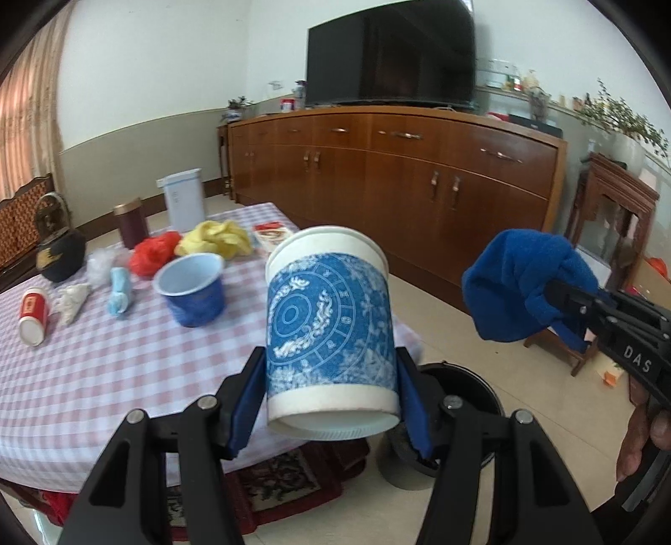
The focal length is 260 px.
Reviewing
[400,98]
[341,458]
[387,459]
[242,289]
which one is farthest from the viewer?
[400,98]

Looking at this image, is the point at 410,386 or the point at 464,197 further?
the point at 464,197

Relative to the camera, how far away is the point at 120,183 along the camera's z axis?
5.670ft

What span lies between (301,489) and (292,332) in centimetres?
46.8

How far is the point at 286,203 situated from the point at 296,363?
1661 millimetres

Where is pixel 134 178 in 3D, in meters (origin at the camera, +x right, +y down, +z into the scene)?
(-1.939, -0.949, 1.822)

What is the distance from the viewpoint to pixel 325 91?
4.508ft

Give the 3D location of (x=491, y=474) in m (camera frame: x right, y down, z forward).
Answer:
(0.406, 0.503, 0.409)

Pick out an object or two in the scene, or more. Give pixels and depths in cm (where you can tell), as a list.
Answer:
- wooden sideboard (420, 176): 91.0 cm
- checked table (104, 370)
- blue-and-white paper cup (330, 328): 9.0 cm
- bin (478, 395): 42.6 cm
- black kettle (62, 252)
- blue bowl (193, 290): 21.9 cm

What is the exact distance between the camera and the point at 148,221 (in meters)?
1.967

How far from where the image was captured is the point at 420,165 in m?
0.890

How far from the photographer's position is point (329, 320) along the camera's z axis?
0.092 m

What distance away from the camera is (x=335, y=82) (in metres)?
1.293

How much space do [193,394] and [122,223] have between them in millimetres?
430

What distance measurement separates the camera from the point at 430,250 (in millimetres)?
999

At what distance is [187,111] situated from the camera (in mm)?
1881

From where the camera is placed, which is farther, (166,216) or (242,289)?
(166,216)
